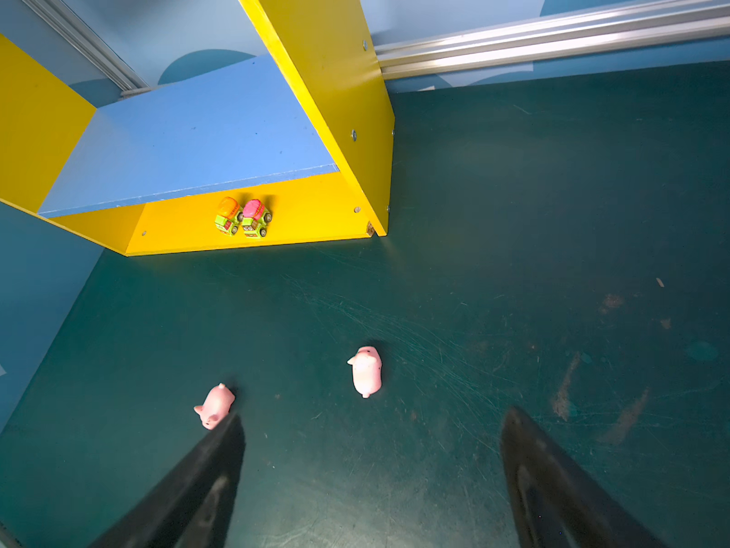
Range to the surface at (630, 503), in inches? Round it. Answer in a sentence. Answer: The surface at (630, 503) has a depth from the camera of 10 inches.
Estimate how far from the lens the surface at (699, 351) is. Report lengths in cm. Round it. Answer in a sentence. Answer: The camera sees the surface at (699, 351) at a depth of 27 centimeters.
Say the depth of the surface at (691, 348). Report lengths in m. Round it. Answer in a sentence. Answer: The surface at (691, 348) appears at a camera distance of 0.27 meters.
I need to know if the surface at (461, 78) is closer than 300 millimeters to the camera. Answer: No.
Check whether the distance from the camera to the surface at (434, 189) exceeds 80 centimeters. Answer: No.
